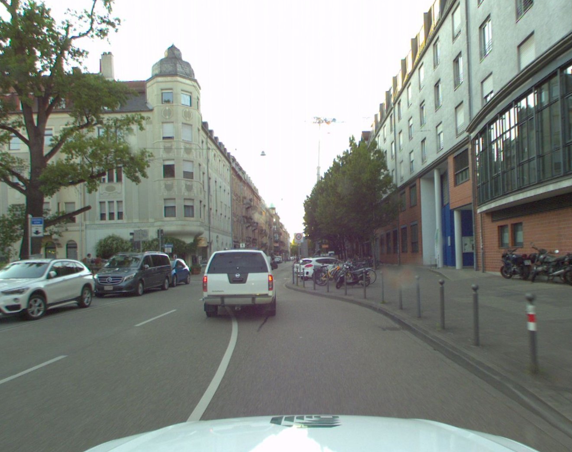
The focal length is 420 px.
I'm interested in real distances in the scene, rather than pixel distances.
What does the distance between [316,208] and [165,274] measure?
38475 millimetres

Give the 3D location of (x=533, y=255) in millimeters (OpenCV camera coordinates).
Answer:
(9345, 1100, 15571)

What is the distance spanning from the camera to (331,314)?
11154mm

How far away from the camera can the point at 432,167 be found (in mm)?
29398

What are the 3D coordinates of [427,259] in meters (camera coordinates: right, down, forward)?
(11.04, 2.61, 32.37)

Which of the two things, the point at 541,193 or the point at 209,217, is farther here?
the point at 209,217

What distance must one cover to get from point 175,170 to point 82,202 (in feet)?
31.5

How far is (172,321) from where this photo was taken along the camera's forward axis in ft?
34.2

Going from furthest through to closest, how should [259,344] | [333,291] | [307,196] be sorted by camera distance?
1. [307,196]
2. [333,291]
3. [259,344]

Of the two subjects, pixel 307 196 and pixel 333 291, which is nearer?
pixel 333 291

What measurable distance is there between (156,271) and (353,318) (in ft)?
39.2

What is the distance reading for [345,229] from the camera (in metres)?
41.7

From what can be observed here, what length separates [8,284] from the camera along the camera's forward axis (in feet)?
35.5

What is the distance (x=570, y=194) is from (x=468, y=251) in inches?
503

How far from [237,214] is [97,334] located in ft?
204

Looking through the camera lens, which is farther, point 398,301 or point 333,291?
point 333,291

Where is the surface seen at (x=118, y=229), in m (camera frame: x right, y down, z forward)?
(-16.05, 0.39, 40.95)

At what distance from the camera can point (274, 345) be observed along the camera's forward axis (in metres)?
7.35

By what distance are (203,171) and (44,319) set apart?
3358 centimetres

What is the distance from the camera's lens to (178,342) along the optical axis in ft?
25.6

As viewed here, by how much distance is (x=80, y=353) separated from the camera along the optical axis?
700 centimetres

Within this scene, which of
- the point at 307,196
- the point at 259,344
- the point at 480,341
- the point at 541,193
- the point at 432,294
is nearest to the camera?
the point at 480,341

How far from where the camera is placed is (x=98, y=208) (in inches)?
1627
